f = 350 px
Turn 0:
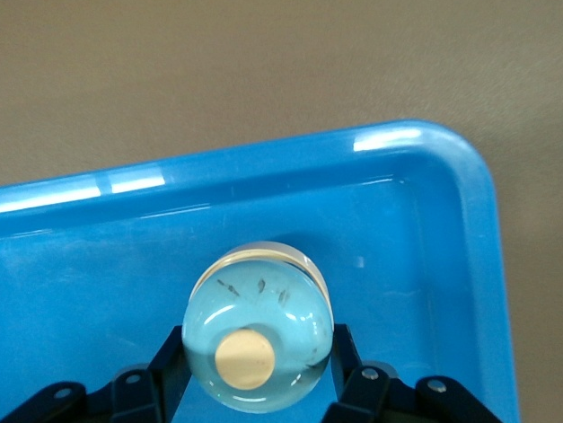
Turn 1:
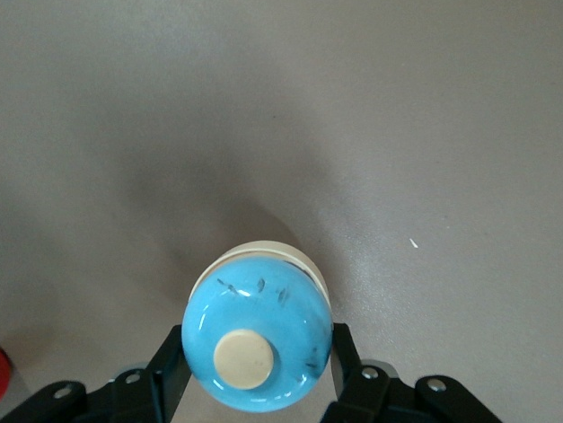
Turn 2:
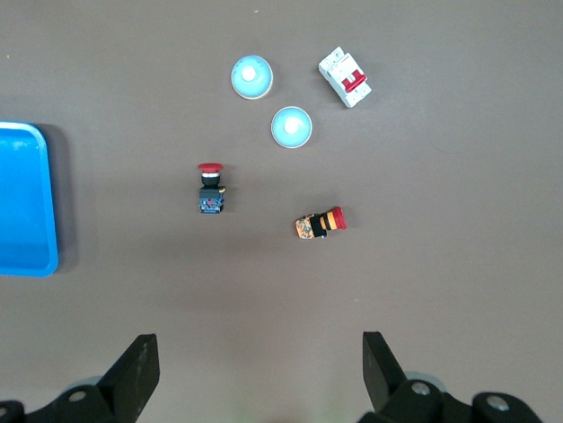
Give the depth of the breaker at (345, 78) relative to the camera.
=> 0.470 m
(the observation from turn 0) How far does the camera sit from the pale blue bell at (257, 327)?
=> 0.118 m
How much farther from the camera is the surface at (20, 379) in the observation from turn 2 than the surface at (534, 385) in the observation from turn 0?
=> 0.511 m
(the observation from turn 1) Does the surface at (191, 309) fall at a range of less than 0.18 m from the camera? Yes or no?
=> Yes
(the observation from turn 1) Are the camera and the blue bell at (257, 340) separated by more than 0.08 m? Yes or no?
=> Yes
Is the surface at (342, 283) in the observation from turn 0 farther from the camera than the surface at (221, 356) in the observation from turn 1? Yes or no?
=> Yes
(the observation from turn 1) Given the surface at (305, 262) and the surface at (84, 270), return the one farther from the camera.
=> The surface at (84, 270)
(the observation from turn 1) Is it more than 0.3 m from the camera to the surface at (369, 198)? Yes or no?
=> No
